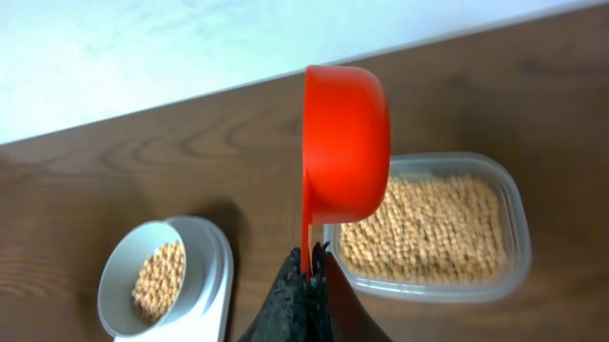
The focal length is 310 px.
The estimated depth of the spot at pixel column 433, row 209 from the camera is 28.7 cm.
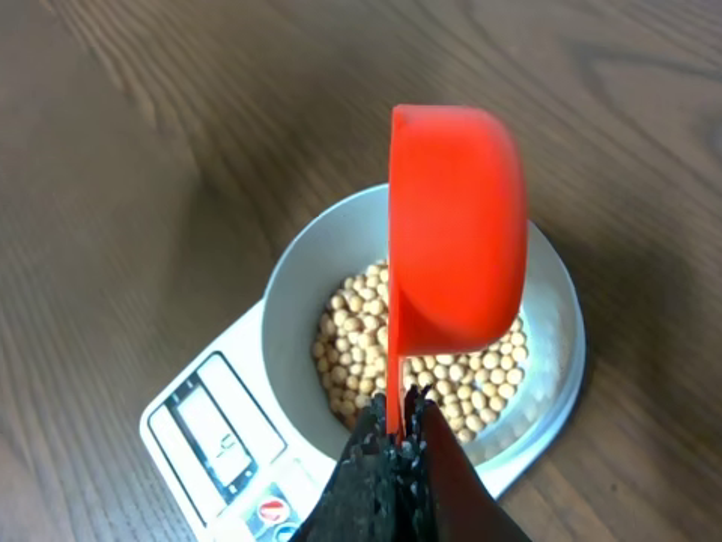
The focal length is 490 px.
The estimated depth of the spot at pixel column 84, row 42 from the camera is 45.6 cm.
